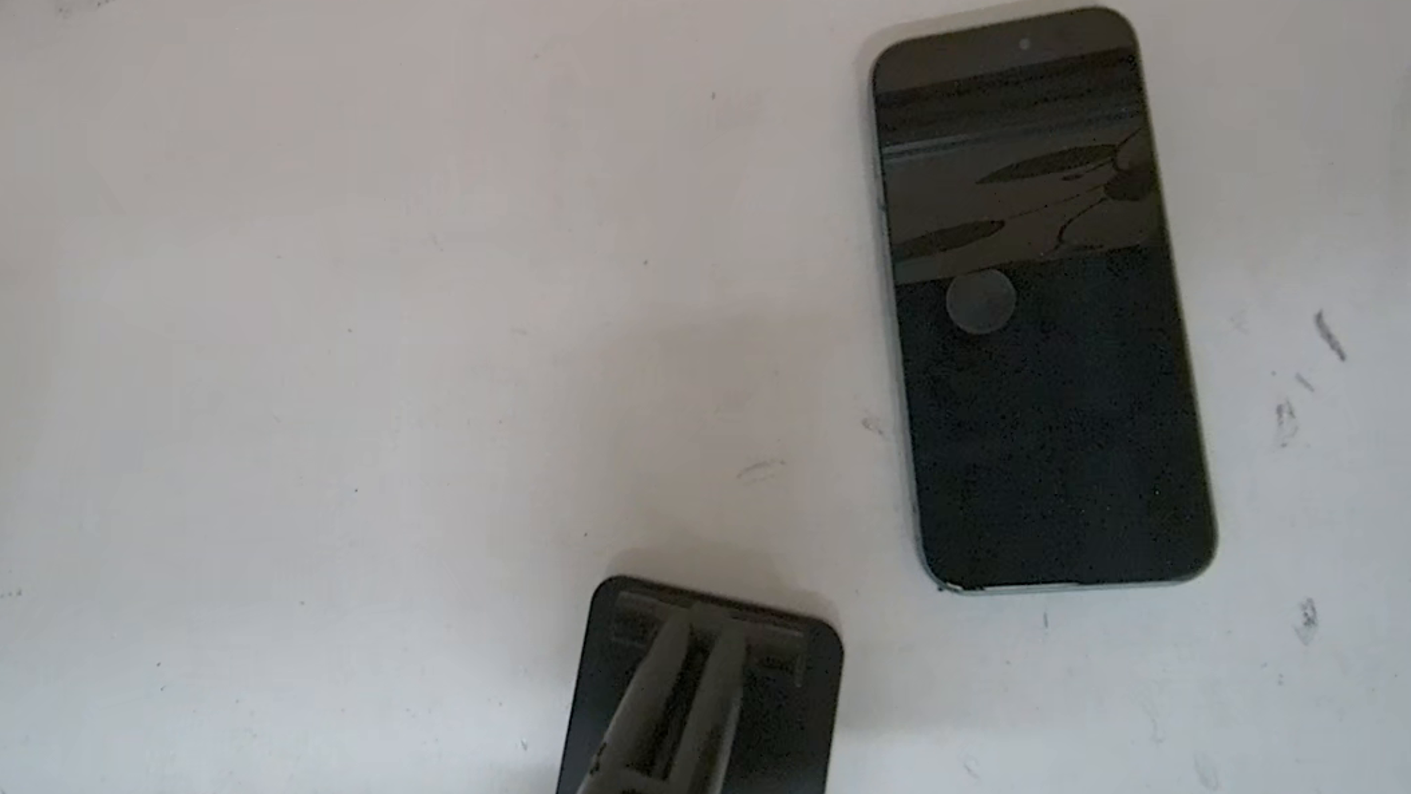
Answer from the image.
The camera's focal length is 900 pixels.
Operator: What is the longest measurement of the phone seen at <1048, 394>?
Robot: roughly 14.8 cm
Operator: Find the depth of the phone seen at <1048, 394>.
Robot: roughly 24.0 cm
